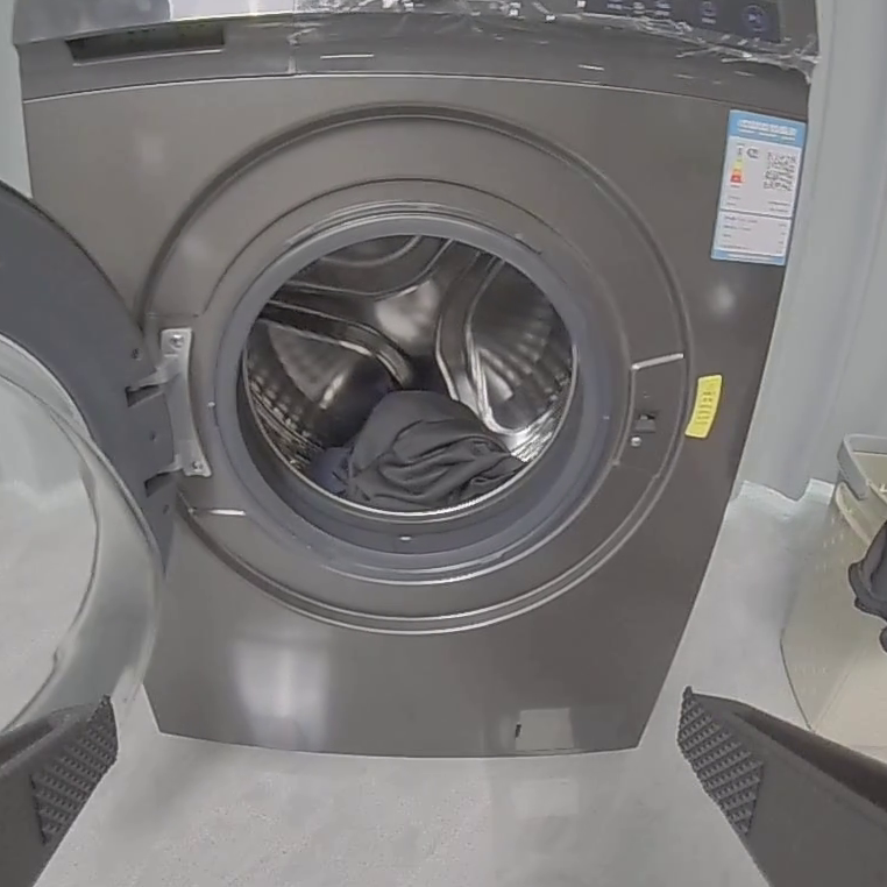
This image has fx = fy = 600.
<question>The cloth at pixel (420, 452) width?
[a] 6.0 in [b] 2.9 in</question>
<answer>a</answer>
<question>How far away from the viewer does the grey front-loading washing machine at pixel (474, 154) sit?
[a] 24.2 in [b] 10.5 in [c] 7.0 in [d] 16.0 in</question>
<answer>d</answer>
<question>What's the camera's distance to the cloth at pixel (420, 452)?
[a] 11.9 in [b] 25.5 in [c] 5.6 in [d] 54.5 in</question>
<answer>b</answer>
